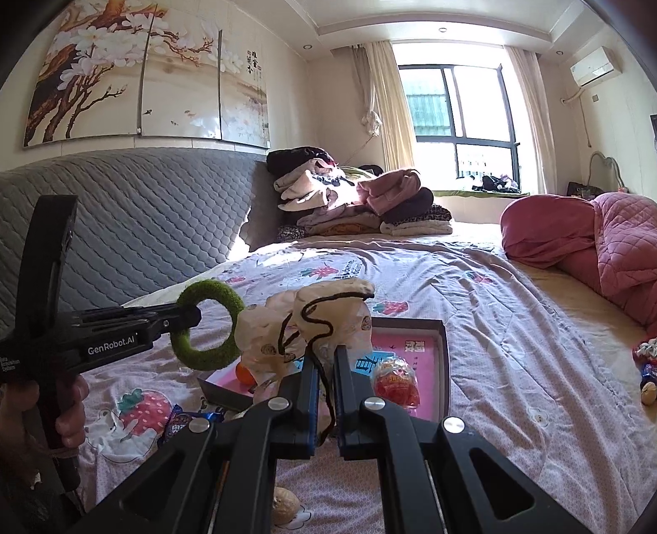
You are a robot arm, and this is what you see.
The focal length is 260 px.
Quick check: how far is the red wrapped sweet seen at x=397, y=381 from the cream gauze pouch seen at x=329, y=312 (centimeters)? 15.6cm
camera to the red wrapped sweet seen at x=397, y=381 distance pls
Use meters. 0.234m
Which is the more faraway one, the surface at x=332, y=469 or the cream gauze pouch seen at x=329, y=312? The surface at x=332, y=469
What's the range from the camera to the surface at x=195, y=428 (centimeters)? 6.0cm
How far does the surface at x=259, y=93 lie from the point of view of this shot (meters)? 1.708m
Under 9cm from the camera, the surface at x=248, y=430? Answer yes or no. Yes
